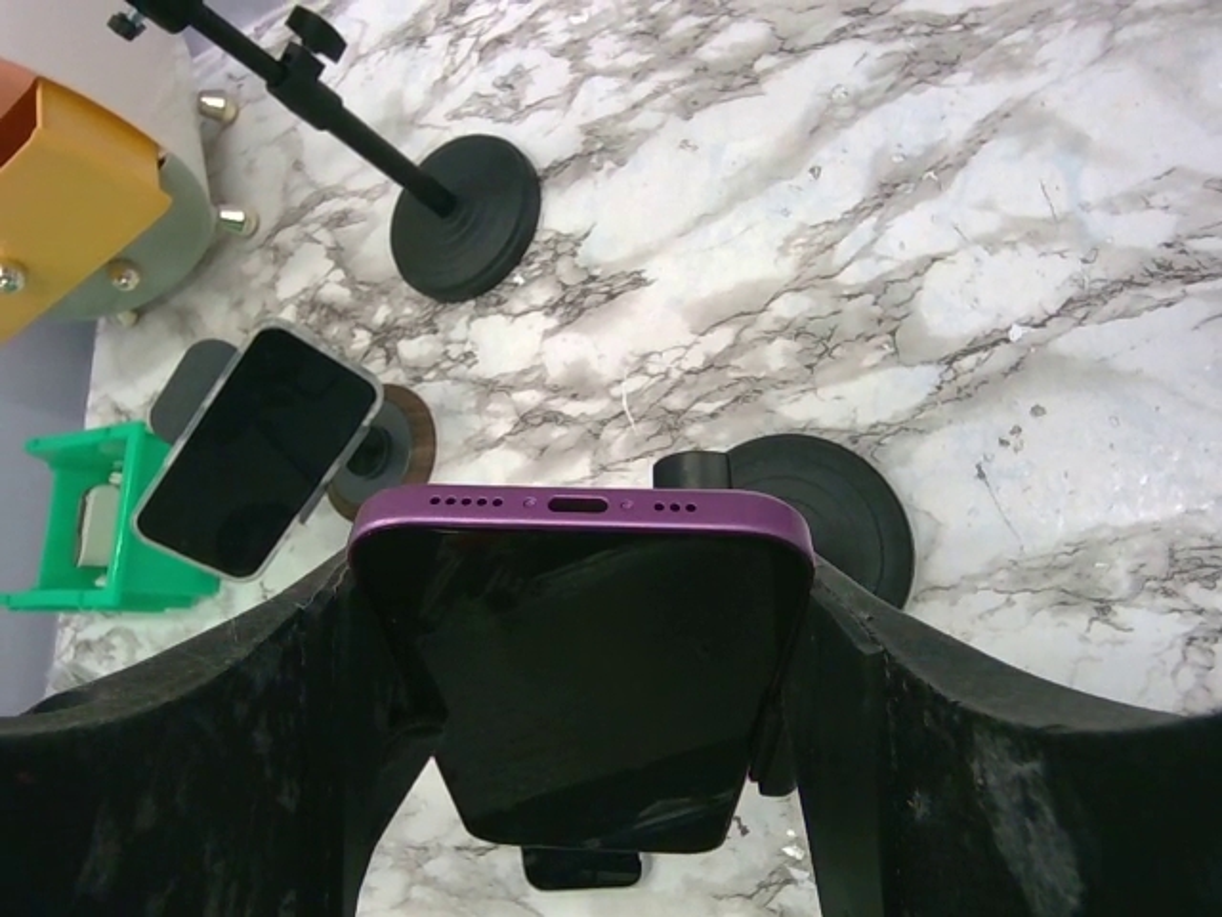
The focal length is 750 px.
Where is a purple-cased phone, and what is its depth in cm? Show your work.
Location: (749, 514)
Opposite edges: (360, 512), (807, 529)
Size in pixels = √((807 − 360)² + (529 − 512)²) = 447 px
Actual size ≈ 6.7 cm
Distance from the camera = focal length × actual size / size in pixels = 750 × 6.7 / 447 = 11.2 cm
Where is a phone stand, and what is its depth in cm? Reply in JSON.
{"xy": [464, 220], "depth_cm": 46.8}
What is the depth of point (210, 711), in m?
0.076
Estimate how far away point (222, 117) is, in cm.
63.5
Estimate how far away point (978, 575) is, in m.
0.323
